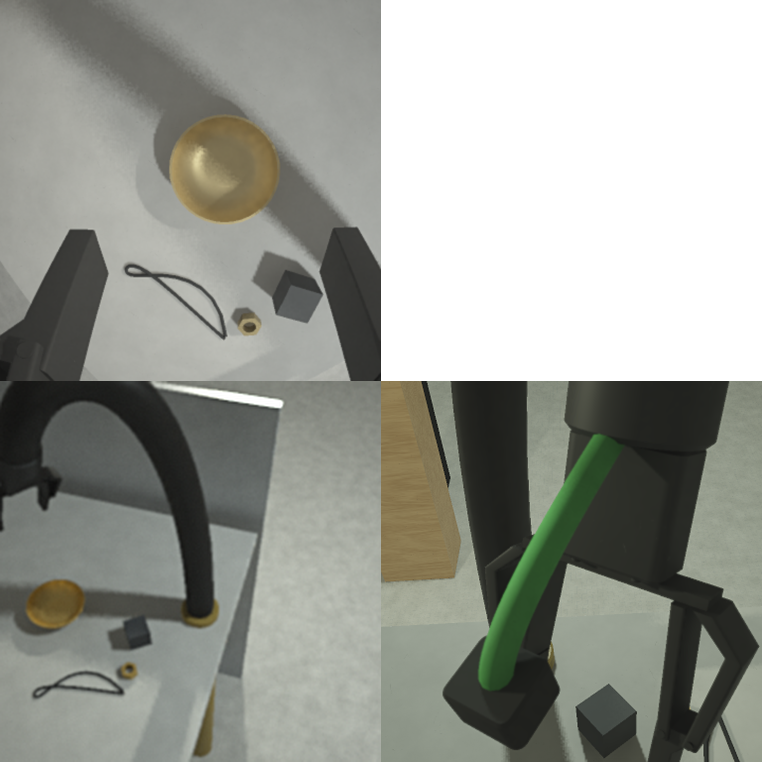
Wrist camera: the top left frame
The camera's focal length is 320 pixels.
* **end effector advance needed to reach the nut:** 18 centimetres
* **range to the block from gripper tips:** 34 centimetres
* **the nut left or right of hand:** right
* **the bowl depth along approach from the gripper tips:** 29 centimetres
